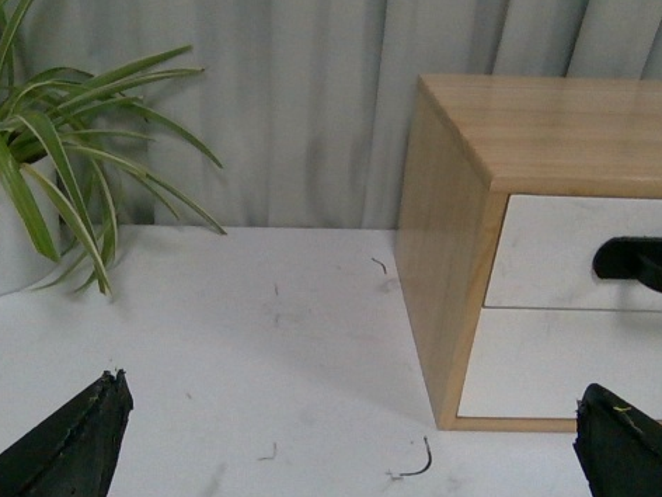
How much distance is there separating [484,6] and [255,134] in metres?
0.273

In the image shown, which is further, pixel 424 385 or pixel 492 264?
pixel 424 385

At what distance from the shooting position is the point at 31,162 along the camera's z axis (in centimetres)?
50.9

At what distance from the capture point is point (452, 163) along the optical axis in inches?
16.42

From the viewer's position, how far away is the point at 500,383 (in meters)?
0.409

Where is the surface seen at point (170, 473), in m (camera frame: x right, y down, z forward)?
(-0.113, 0.159, 0.383)

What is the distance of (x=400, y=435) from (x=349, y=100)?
1.191ft

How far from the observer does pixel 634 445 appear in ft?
0.283

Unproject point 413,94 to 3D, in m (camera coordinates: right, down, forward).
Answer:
(0.087, -0.165, 0.611)

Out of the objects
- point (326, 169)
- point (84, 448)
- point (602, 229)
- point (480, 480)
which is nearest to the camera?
point (84, 448)

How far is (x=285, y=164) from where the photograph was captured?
26.18 inches

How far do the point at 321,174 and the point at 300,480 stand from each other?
0.381m

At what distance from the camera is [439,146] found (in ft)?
1.513

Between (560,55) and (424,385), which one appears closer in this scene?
(424,385)

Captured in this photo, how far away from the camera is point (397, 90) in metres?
0.607

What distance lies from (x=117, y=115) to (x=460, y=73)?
37.1cm

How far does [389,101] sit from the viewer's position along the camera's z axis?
0.614 m

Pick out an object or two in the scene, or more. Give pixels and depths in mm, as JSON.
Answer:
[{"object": "drawer", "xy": [556, 250], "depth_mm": 353}]
